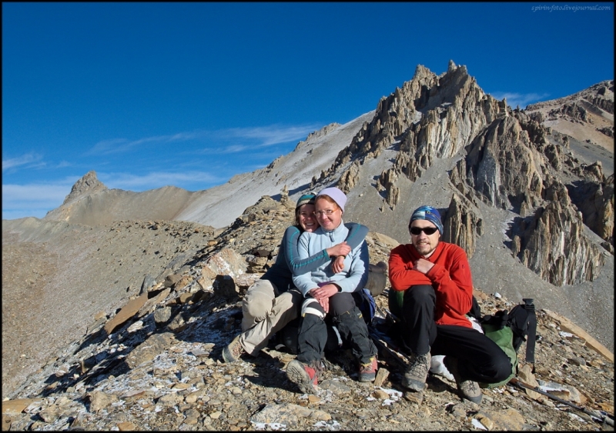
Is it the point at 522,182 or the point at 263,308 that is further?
the point at 522,182

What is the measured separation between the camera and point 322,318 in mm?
4383

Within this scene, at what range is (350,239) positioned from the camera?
190 inches

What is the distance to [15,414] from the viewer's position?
4.49m

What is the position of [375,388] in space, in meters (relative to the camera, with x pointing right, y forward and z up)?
(0.74, 4.31, -1.88)

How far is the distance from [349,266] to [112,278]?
20050 millimetres

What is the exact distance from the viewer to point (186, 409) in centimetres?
379

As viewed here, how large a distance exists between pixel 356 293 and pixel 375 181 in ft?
221

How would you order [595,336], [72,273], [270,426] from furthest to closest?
[595,336] > [72,273] > [270,426]

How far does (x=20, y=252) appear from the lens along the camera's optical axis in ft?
103

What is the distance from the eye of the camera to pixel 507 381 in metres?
4.78

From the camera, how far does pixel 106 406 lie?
3.88 meters

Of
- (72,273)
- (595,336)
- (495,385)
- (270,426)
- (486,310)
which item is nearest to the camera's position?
(270,426)

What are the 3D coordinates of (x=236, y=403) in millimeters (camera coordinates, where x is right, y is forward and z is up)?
(-705, 3902, -1851)

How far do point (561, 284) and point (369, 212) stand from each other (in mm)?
29126

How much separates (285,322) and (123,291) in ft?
54.2

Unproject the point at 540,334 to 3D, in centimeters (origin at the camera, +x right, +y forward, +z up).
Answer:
(489, 828, -247)

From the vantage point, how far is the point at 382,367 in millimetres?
4770

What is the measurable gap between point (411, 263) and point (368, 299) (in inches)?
34.9

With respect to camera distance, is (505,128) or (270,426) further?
(505,128)

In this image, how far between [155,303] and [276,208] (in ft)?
32.4

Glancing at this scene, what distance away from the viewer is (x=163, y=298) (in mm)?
9867

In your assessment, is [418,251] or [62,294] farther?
[62,294]
